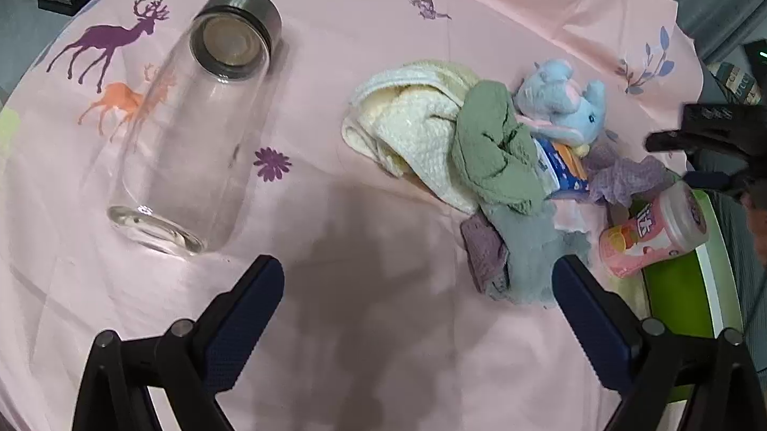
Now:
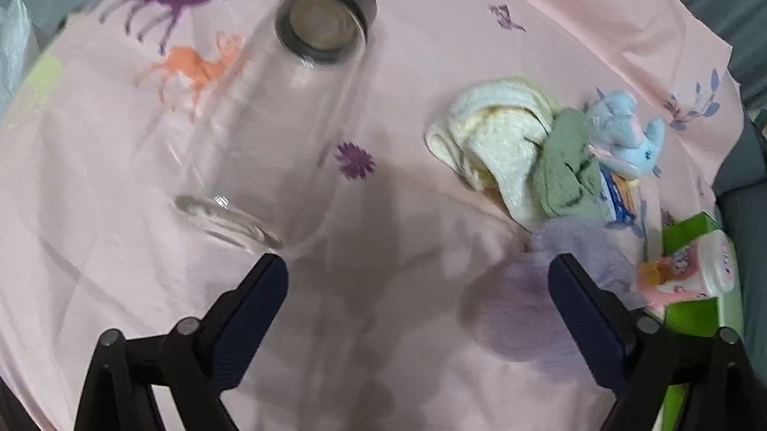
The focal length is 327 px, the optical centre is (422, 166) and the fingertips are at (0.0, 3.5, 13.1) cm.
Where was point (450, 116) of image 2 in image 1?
[352, 106]
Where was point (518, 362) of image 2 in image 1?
[480, 347]
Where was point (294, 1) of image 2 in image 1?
[204, 25]
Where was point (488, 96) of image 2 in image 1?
[384, 79]
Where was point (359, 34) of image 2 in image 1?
[262, 46]
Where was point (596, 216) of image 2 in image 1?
[533, 185]
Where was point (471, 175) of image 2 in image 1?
[386, 161]
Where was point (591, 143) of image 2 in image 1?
[526, 114]
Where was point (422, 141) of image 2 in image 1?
[340, 137]
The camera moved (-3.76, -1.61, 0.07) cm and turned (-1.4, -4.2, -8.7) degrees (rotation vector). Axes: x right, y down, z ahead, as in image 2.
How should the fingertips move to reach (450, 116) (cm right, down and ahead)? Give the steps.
In image 1: (352, 106)
Lens distortion: small
Without the rotation = (352, 106) rotated by (1.4, 4.2, 8.7) degrees = (387, 90)
Parallax in x = 387 - 450 = -63 px
Pixels from centre = 387 - 422 = -35 px
Depth = (focal length × move right - pixels from centre × move ahead) / parallax = (327 × (-3.76) - (-35) × 0.07) / (-63) = (-1229.52 - (-2.45)) / (-63) = -1227.07 / (-63) = 19.5 cm
Right of the camera = (x - centre x) × depth / focal length = (450 - 422) × 19.5 / 327 = 1.7 cm
Down from the camera = (y - centre y) × depth / focal length = (116 - 166) × 19.5 / 327 = -3.0 cm
From the fingertips = (right, down, depth) - fingertips = (1.7, -3.0, 19.5) - (0.0, 3.5, 13.1) = (1.7, -6.5, 6.4) cm
Would the fingertips close on that exact spot? no
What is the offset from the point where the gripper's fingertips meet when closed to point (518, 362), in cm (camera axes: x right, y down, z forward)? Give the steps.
In image 1: (480, 347)
Lens distortion: too large to triangulate
Depth ≈ 18.1 cm
Right of the camera ≈ 6.3 cm
Down from the camera ≈ 13.0 cm
From the fingertips = (right, down, depth) - fingertips = (6.3, 13.0, 18.1) - (0.0, 3.5, 13.1) = (6.3, 9.5, 5.0) cm
Would the fingertips close on that exact spot? no
